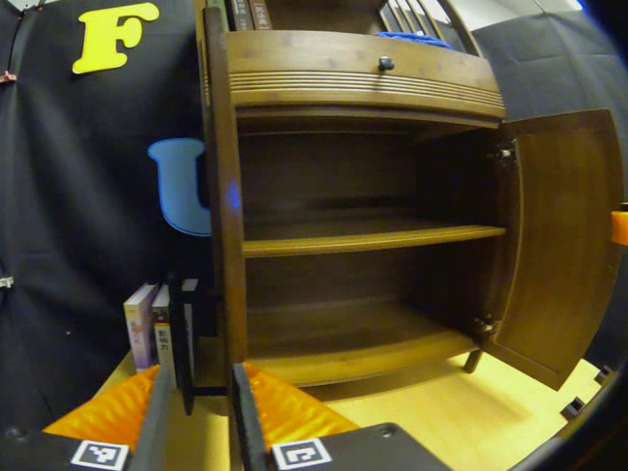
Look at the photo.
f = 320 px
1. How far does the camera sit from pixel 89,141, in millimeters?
675 millimeters
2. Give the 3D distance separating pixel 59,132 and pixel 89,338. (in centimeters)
78 centimeters
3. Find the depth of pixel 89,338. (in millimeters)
763 millimeters
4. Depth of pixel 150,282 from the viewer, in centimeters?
82 centimeters
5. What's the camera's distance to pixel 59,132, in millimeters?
625 millimeters
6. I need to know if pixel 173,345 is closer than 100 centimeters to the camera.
Yes
